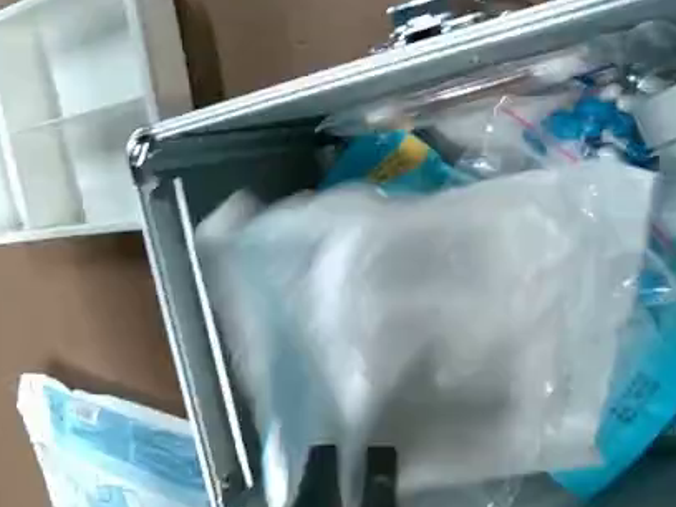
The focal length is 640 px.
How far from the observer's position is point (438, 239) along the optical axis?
0.553ft

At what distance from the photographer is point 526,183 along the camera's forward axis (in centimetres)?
16.8

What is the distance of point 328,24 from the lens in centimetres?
31.7

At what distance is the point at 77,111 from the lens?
17.10 inches

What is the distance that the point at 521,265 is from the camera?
165mm

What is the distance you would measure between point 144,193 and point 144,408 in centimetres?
26.6

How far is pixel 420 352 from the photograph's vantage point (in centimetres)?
16.5

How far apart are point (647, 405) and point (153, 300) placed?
12.66 inches

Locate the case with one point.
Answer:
[521, 32]

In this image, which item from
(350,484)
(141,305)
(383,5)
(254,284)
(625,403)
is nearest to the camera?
(350,484)

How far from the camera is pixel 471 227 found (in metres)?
0.168

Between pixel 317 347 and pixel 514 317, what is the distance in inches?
2.07

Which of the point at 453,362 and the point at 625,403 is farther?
the point at 625,403

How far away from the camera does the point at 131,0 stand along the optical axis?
345mm

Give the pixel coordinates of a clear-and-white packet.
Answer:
(471, 317)

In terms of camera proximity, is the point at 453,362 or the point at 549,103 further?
the point at 549,103

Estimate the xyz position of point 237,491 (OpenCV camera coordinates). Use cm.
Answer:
(-3.9, 9.4, 25.7)

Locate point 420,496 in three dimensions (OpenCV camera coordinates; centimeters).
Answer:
(2.6, 7.7, 20.1)
